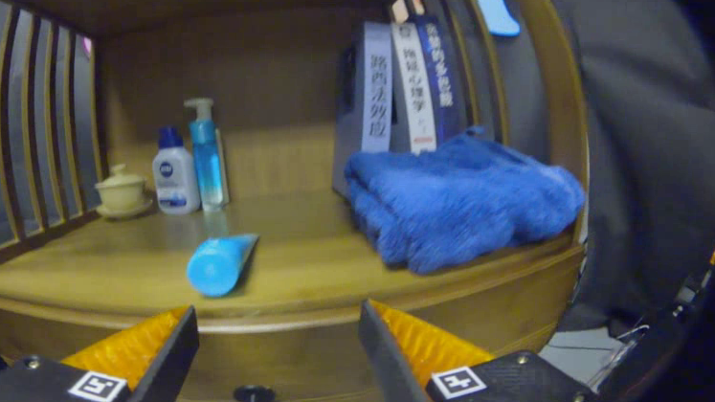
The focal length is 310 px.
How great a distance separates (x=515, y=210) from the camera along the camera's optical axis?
0.626 ft

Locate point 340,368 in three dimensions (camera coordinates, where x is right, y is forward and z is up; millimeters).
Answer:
(-4, 168, -118)

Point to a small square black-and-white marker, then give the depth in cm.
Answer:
(99, 386), 4.9 cm

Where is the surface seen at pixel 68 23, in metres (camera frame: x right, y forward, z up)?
(-0.415, 0.240, 0.320)

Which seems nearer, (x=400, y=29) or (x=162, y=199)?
(x=400, y=29)

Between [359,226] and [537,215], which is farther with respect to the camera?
[359,226]

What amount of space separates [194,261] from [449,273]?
157 millimetres

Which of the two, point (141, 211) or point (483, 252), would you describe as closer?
point (483, 252)

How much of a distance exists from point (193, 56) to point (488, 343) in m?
0.582

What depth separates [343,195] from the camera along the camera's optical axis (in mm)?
439

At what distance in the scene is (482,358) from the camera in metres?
0.092

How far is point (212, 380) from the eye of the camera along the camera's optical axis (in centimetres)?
14.9

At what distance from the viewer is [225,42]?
42.2 cm

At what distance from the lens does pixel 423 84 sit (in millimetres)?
349

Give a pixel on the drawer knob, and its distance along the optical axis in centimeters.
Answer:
[255, 399], 15.2 centimeters

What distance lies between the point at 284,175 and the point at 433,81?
0.954 feet

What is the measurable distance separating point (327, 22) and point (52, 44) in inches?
17.77

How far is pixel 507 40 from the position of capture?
601 mm

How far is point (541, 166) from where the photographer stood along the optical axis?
0.232 metres
